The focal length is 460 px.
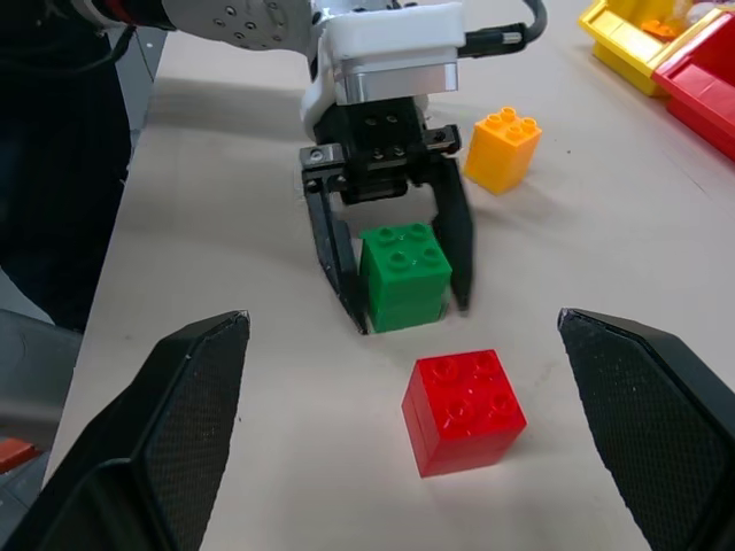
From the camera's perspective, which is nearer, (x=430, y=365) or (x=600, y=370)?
(x=600, y=370)

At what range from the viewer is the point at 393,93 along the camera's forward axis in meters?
0.161

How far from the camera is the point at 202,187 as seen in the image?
26.2 centimetres

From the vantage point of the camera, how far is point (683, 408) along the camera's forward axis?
64 millimetres

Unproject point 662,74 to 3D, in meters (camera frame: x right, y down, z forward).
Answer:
(0.250, -0.168, 0.377)

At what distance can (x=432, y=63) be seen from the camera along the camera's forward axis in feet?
0.518

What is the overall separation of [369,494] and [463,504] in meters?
0.034

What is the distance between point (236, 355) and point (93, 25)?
314 millimetres

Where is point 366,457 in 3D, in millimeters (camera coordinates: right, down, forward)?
(1, 68, 168)

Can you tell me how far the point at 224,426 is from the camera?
0.083 metres

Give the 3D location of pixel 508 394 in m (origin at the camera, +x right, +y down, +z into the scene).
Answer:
(0.048, 0.040, 0.151)

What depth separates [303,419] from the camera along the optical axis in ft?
0.572

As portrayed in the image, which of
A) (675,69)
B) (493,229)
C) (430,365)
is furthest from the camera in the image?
(675,69)

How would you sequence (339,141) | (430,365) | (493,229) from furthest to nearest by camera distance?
(493,229) > (339,141) > (430,365)

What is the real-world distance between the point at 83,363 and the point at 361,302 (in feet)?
0.387

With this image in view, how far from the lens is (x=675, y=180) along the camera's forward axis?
0.324 m

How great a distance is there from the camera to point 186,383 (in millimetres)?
68

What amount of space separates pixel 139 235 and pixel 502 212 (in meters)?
0.204

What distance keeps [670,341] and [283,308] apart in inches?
6.26

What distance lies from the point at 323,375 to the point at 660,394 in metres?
0.137

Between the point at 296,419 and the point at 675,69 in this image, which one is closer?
the point at 296,419

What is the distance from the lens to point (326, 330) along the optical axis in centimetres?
20.4

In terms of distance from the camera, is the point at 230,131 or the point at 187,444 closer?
the point at 187,444
